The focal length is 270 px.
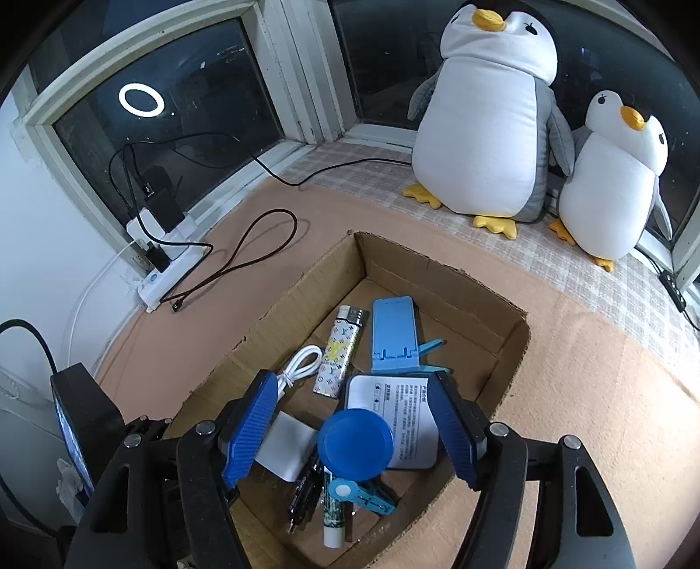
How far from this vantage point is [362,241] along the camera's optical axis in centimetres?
23.9

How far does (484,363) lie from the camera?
0.672 feet

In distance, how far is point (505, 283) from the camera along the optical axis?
24.5cm

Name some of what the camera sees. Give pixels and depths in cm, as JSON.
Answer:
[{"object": "patterned lighter", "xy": [338, 355], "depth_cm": 22.3}]

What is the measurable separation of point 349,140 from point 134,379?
55.9 centimetres

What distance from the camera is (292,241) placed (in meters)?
0.335

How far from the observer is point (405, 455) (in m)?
0.160

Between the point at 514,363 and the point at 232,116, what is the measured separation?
21.67 inches

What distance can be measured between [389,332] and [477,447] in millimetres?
158

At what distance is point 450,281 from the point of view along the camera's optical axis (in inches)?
7.80

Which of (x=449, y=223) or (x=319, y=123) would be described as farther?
(x=319, y=123)

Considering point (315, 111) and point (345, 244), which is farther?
point (315, 111)

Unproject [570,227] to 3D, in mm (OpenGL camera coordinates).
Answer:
(265, 92, -237)

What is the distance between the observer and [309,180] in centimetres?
41.7

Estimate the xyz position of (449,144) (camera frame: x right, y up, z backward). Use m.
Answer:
(0.108, 0.175, -0.246)

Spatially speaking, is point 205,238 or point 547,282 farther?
point 205,238

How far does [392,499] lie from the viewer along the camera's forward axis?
161 mm

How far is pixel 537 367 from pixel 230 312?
1.071 feet
